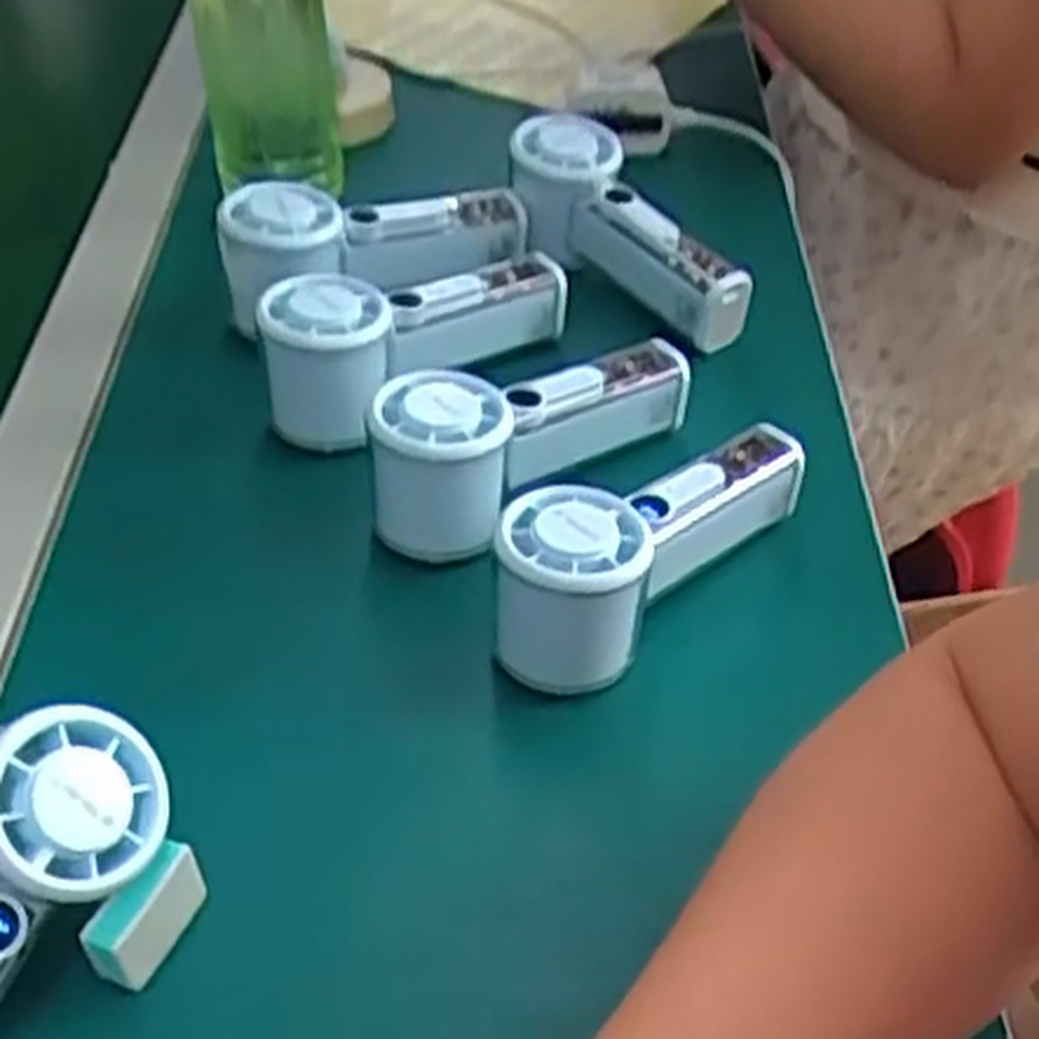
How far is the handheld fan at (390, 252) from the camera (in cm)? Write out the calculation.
Opposite edges: (227, 285), (516, 194)
Physical size ≈ 15.1 cm
Size in the image = √((516 − 227)² + (285 − 194)²) = 303 px
Focal length ≈ 1310 px
Distance = focal length × physical size ÷ size in the image = 1310 × 15.1 ÷ 303 = 65.3 cm
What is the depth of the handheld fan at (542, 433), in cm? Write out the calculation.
Opposite edges: (371, 457), (685, 415)
Physical size ≈ 13.4 cm
Size in the image = √((685 − 371)² + (457 − 415)²) = 317 px
Distance = focal length × physical size ÷ size in the image = 1310 × 13.4 ÷ 317 = 55.4 cm
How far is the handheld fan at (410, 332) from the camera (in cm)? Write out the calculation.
Opposite edges: (263, 361), (562, 333)
Physical size ≈ 13.8 cm
Size in the image = √((562 − 263)² + (361 − 333)²) = 300 px
Distance = focal length × physical size ÷ size in the image = 1310 × 13.8 ÷ 300 = 60.3 cm
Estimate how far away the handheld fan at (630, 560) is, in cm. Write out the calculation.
Opposite edges: (496, 583), (800, 494)
Physical size ≈ 12.2 cm
Size in the image = √((800 − 496)² + (583 − 494)²) = 317 px
Distance = focal length × physical size ÷ size in the image = 1310 × 12.2 ÷ 317 = 50.4 cm
